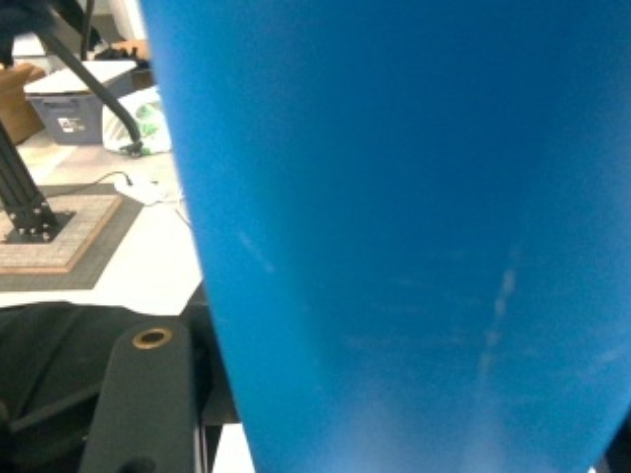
Okay, point <620, 444> versus point <300, 263>: which one's closer to the camera?
point <300, 263>
How far away from the viewer does point <405, 221> sit? I need it in millimetres. A rough figure will do. Spell it out.
forty-one millimetres
Point <101, 328> is how far from point <405, 221>? I need it in millimetres. A rough figure will do. Spell it out.
three hundred eighty-six millimetres
I need to know which is nearer the camera, point <28, 75> or point <101, 328>.
point <101, 328>
Tell me the distance from the viewpoint to point <204, 375>. I need it in millimetres. A rough figure will do. Spell it out.
seventy-nine millimetres
From this vantage point, how far off is point <91, 154>? I need it in millimetres. A rough figure will do. Spell it out.
two thousand five hundred ninety-three millimetres
Based on this photo, what's the distance between point <91, 154> and point <204, 375>? I need it in millimetres. A rough figure will do. Spell it out.
two thousand eight hundred seventy-eight millimetres
